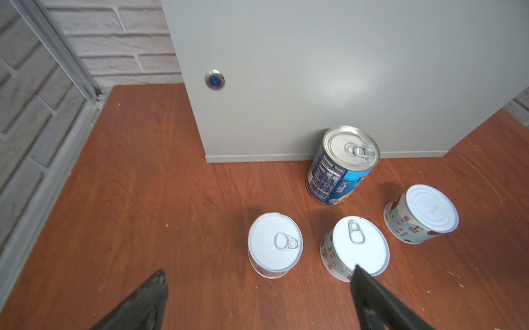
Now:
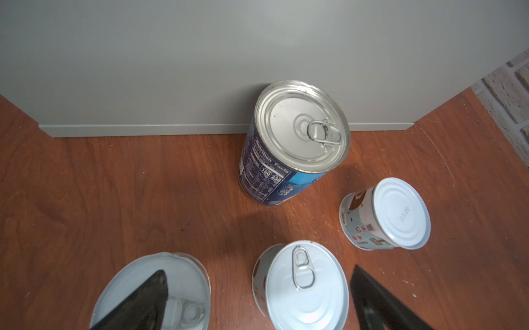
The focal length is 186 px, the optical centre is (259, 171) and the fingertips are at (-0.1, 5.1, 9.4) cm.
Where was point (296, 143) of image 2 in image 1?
[346, 157]
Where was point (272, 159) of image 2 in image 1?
[334, 165]
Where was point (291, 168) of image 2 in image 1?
[345, 169]
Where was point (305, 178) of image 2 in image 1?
[353, 175]
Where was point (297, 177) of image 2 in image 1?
[348, 175]
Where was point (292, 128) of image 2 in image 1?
[343, 150]
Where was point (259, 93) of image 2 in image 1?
[322, 133]
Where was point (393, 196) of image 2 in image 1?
[423, 197]
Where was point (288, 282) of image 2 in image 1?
[347, 238]
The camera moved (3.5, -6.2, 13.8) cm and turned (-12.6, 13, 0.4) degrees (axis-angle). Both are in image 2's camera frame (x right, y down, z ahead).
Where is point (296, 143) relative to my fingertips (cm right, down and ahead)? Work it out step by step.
In image 1: (346, 157)
Lens distortion: small
Corrected for the turn = (346, 157) rotated by (12.6, -13, -0.4) degrees = (301, 117)
Disparity in y = 117 − 143 = -26 px
Pixels from centre = 117 − 171 = -54 px
Depth = (focal length × move down − pixels from centre × move ahead) ÷ disparity = (186 × (-6.2) − (-54) × 13.8) ÷ (-26) = (-1153.2 − (-745.2)) ÷ (-26) = -408 ÷ (-26) = 15.7 cm
Right of the camera = (x − centre x) × depth ÷ focal length = (296 − 259) × 15.7 ÷ 186 = 3.1 cm
Down from the camera = (y − centre y) × depth ÷ focal length = (143 − 171) × 15.7 ÷ 186 = -2.4 cm
Offset = (right, down, depth) − fingertips = (3.1, -2.4, 15.7) − (-0.1, 5.1, 9.4) = (3.2, -7.5, 6.3) cm
If I closed now, would that point be between the fingertips? no
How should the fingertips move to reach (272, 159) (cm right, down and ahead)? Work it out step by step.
In image 1: (334, 165)
Lens distortion: small
Corrected for the turn = (334, 165) rotated by (12.6, -13, -0.4) degrees = (290, 124)
Disparity in y = 124 − 159 = -35 px
Pixels from centre = 124 − 171 = -47 px
Depth = (focal length × move down − pixels from centre × move ahead) ÷ disparity = (186 × (-6.2) − (-47) × 13.8) ÷ (-35) = (-1153.2 − (-648.6)) ÷ (-35) = -504.6 ÷ (-35) = 14.4 cm
Right of the camera = (x − centre x) × depth ÷ focal length = (272 − 259) × 14.4 ÷ 186 = 1.0 cm
Down from the camera = (y − centre y) × depth ÷ focal length = (159 − 171) × 14.4 ÷ 186 = -0.9 cm
Offset = (right, down, depth) − fingertips = (1.0, -0.9, 14.4) − (-0.1, 5.1, 9.4) = (1.1, -6.0, 5.0) cm
If I closed now, would that point be between the fingertips? no
